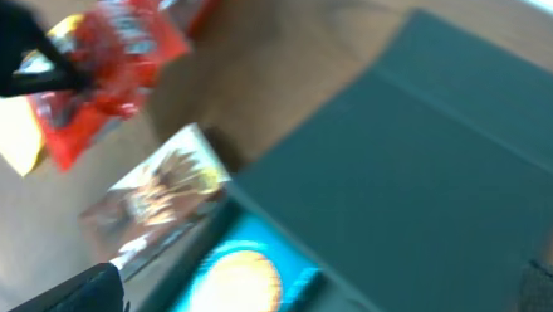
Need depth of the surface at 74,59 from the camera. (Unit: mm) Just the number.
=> 358
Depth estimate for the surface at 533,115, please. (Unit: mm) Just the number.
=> 320
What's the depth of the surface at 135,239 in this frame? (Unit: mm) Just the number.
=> 385
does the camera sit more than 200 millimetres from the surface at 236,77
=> yes
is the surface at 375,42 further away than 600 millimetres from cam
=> no
